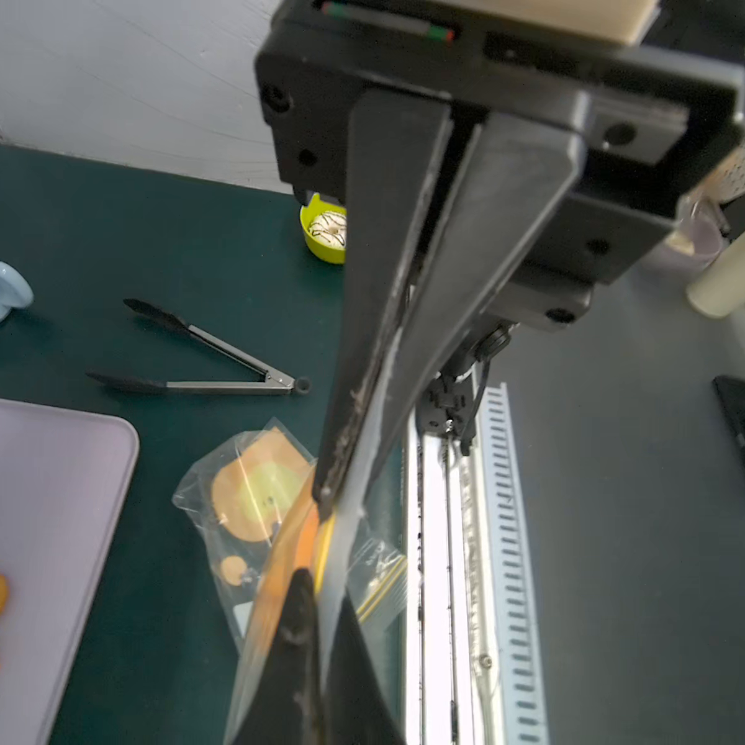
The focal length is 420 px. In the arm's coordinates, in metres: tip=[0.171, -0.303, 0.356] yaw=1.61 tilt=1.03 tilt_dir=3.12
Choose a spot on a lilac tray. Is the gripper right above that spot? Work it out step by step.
Lilac tray: pixel (5, 495)
Going straight down, the gripper lands at: (279, 629)
Gap right in the image ≈ -0.275 m
Gap up in the image ≈ 0.108 m
Image right, in the arm's axes = (cos(yaw), sin(yaw)) = (cos(1.61), sin(1.61)) = (-0.039, 0.999)
Image up, in the arm's axes = (-sin(yaw), cos(yaw)) = (-0.999, -0.039)
Move = gap right · image right + gap up · image up = -0.275 · (-0.039, 0.999) + 0.108 · (-0.999, -0.039) = (-0.097, -0.279) m
Target = tip + move = (0.171, -0.303) + (-0.097, -0.279) = (0.074, -0.582) m
Length of the move = √((-0.097)² + (-0.279)²) = 0.295 m
Lined up (within 0.02 m)? 0.295 ≥ 0.02, so no
